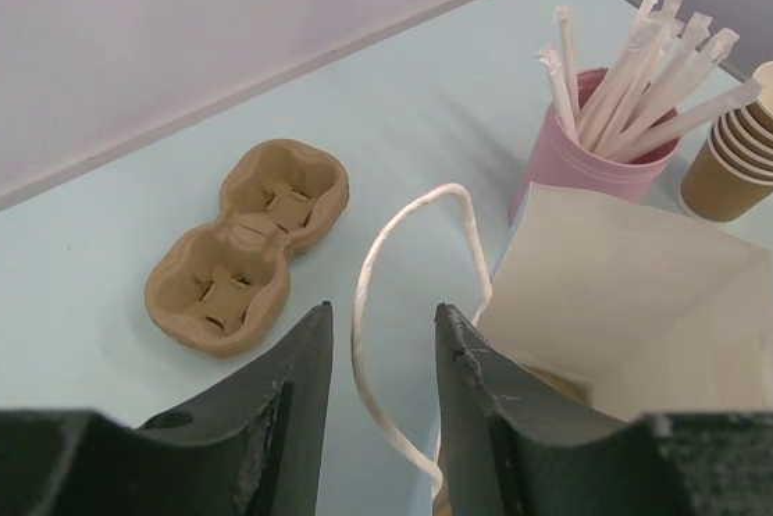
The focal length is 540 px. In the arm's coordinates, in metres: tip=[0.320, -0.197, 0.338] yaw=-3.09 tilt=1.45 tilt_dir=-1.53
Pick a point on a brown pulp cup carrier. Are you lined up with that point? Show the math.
Brown pulp cup carrier: at (218, 288)
Spot straight below the gripper: (379, 501)
Error right in the image ≈ -0.144 m
Error up in the image ≈ 0.172 m
Image right, in the arm's axes = (cos(yaw), sin(yaw)) = (cos(-3.09), sin(-3.09)) = (-0.999, -0.052)
Image up, in the arm's axes = (-sin(yaw), cos(yaw)) = (0.052, -0.999)
Move = error right × image right + error up × image up = -0.144 × (-0.999, -0.052) + 0.172 × (0.052, -0.999) = (0.153, -0.164) m
New position = tip + move = (0.320, -0.197) + (0.153, -0.164) = (0.473, -0.361) m
Distance to move = √(0.153² + (-0.164)²) = 0.224 m
Lined up (within 0.02 m)? 0.224 ≥ 0.02, so no
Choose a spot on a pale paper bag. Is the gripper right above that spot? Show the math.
Pale paper bag: at (636, 302)
Spot straight below the gripper: (379, 501)
Error right in the image ≈ 0.147 m
Error up in the image ≈ 0.078 m
Image right, in the arm's axes = (cos(yaw), sin(yaw)) = (cos(-3.09), sin(-3.09)) = (-0.999, -0.052)
Image up, in the arm's axes = (-sin(yaw), cos(yaw)) = (0.052, -0.999)
Move = error right × image right + error up × image up = 0.147 × (-0.999, -0.052) + 0.078 × (0.052, -0.999) = (-0.143, -0.086) m
New position = tip + move = (0.320, -0.197) + (-0.143, -0.086) = (0.177, -0.283) m
Distance to move = √((-0.143)² + (-0.086)²) = 0.167 m
Lined up (within 0.02 m)? 0.167 ≥ 0.02, so no
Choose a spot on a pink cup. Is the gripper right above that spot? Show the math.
Pink cup: at (560, 163)
Spot straight below the gripper: (379, 501)
Error right in the image ≈ 0.146 m
Error up in the image ≈ 0.231 m
Image right, in the arm's axes = (cos(yaw), sin(yaw)) = (cos(-3.09), sin(-3.09)) = (-0.999, -0.052)
Image up, in the arm's axes = (-sin(yaw), cos(yaw)) = (0.052, -0.999)
Move = error right × image right + error up × image up = 0.146 × (-0.999, -0.052) + 0.231 × (0.052, -0.999) = (-0.134, -0.238) m
New position = tip + move = (0.320, -0.197) + (-0.134, -0.238) = (0.186, -0.435) m
Distance to move = √((-0.134)² + (-0.238)²) = 0.273 m
Lined up (within 0.02 m)? 0.273 ≥ 0.02, so no
